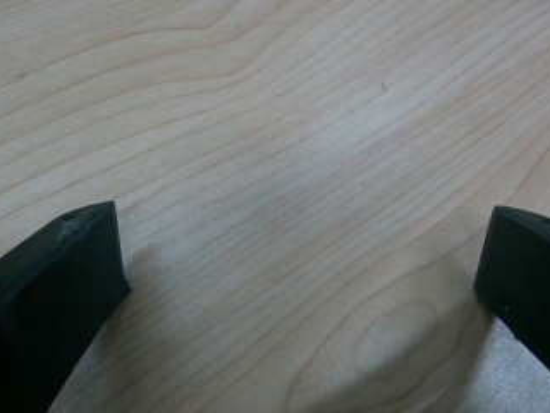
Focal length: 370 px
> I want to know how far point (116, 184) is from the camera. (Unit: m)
Approx. 0.108 meters
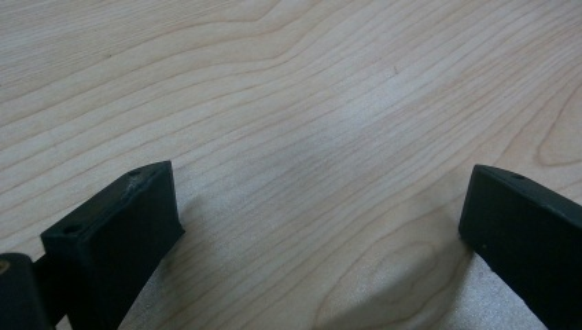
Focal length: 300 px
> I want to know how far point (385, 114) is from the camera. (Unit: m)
Approx. 0.116 meters
